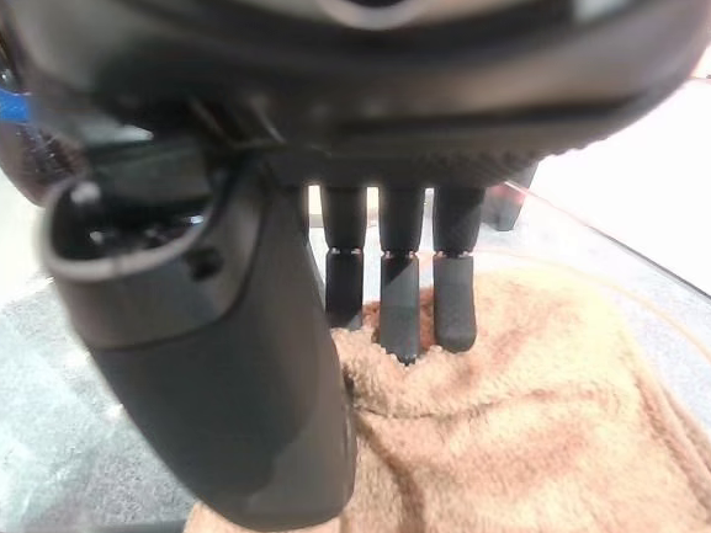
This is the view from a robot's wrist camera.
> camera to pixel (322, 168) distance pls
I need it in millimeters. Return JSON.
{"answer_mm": 61}
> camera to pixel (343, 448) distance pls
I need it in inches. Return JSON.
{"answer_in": 3.1}
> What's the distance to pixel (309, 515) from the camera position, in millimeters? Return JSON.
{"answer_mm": 76}
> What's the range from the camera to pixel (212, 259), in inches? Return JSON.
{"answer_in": 1.9}
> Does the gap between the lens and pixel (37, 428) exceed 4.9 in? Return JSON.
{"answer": true}
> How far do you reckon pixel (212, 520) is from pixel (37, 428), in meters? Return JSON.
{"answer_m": 0.170}
